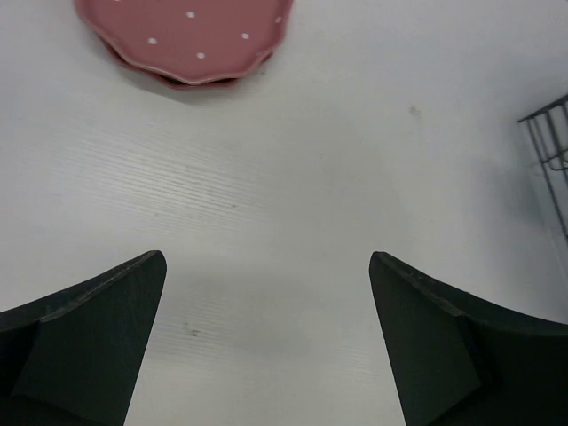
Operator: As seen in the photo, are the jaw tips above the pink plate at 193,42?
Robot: no
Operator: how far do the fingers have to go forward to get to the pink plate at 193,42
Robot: about 24.0 centimetres
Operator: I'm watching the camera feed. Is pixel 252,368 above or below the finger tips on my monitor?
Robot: below
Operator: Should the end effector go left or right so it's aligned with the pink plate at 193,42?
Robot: left
